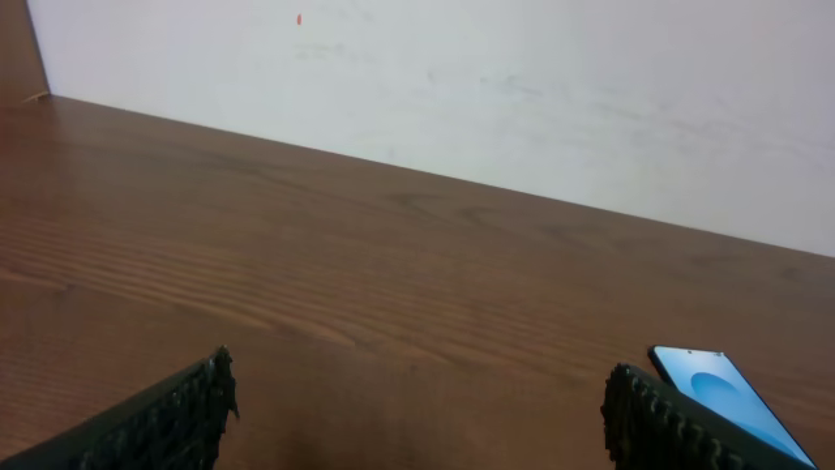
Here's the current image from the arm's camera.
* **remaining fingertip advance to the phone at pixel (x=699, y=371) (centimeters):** 20.0
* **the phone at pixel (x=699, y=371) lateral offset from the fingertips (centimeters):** 23.8 right
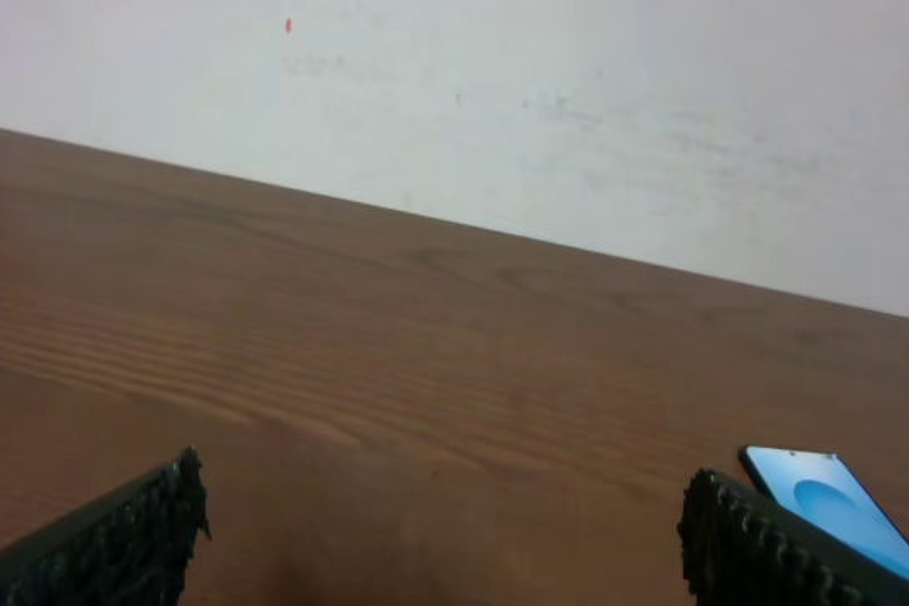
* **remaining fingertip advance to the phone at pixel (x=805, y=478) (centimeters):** 20.0
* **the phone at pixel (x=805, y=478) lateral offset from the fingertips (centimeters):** 23.8 right
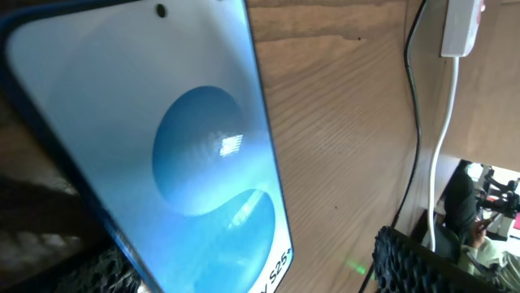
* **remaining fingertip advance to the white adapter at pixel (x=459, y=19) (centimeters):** 25.8
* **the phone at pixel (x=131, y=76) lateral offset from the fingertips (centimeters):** 3.5 left
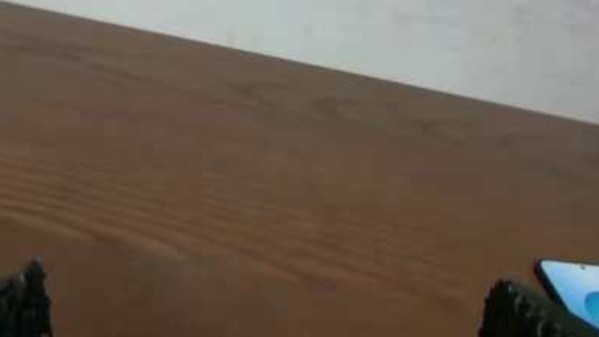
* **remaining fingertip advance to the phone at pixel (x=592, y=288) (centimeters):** 20.0
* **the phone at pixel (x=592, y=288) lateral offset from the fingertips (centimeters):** 23.5 right
